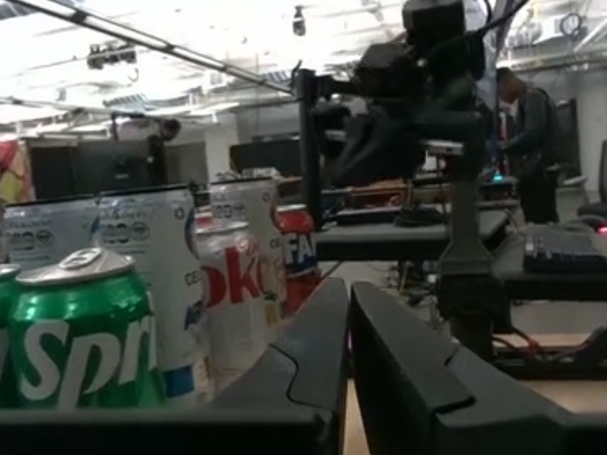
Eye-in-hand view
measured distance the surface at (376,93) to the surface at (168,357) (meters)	0.314
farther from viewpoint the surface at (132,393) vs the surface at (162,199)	surface at (162,199)
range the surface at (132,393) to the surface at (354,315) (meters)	0.178
